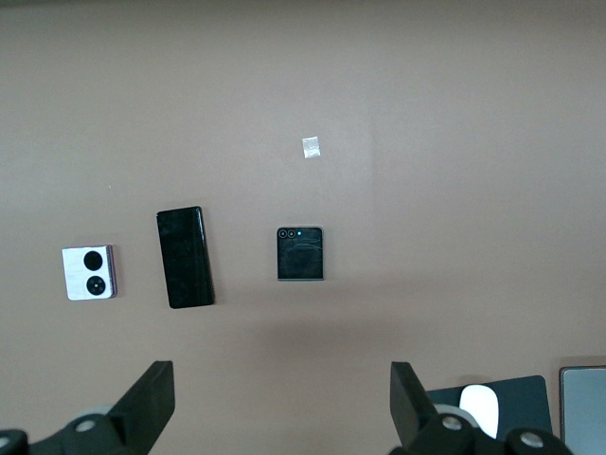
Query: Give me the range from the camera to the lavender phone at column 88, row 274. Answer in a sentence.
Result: The photo places the lavender phone at column 88, row 274 at a depth of 58.3 centimeters.
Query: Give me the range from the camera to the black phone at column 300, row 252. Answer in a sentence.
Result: The photo places the black phone at column 300, row 252 at a depth of 56.7 centimeters.
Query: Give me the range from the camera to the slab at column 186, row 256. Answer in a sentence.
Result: The photo places the slab at column 186, row 256 at a depth of 57.7 centimeters.
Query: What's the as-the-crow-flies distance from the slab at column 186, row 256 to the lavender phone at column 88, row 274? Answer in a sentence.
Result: Measured in 3D, the distance from the slab at column 186, row 256 to the lavender phone at column 88, row 274 is 16.2 centimeters.
